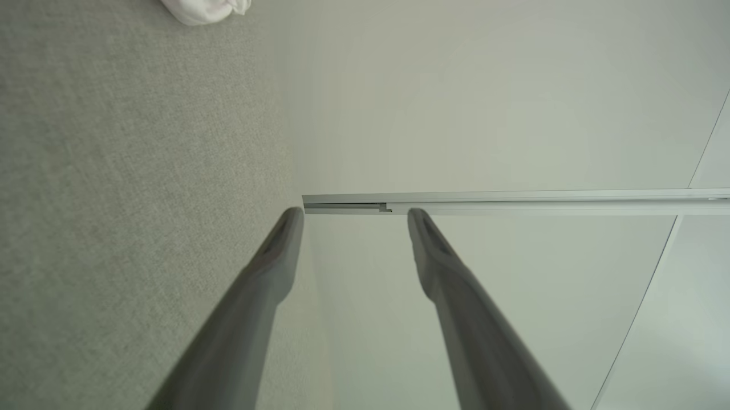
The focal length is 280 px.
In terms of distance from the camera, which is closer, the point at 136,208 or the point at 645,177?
the point at 136,208

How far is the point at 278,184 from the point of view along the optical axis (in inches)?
13.32

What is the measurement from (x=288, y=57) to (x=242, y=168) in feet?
1.58

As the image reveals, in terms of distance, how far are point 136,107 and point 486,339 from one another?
19.0 centimetres

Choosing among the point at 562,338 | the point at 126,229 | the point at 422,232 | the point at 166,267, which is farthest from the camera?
the point at 562,338

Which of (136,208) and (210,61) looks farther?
(210,61)

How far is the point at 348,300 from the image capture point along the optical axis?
3.065 feet

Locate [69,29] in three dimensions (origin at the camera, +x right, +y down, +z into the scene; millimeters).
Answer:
(-128, -73, 113)

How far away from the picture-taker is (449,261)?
0.263 ft

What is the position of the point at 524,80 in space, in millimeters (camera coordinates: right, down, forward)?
(361, -259, 610)

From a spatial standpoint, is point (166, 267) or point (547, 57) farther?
point (547, 57)

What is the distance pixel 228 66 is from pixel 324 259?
0.71 m

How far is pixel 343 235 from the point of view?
830 millimetres

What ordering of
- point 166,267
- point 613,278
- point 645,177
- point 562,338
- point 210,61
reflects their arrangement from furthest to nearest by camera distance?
1. point 562,338
2. point 613,278
3. point 645,177
4. point 210,61
5. point 166,267

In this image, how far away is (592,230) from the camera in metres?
0.74

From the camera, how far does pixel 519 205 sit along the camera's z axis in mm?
737

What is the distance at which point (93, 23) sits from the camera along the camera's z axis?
0.401 feet

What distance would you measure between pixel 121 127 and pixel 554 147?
2.601 ft

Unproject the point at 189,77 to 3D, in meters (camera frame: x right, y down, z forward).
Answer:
(-0.118, -0.081, 0.186)

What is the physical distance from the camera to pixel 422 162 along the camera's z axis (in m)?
0.71

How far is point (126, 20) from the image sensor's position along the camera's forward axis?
0.458 feet

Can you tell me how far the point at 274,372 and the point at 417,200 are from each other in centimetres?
54.7

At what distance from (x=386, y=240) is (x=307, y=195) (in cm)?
26.6
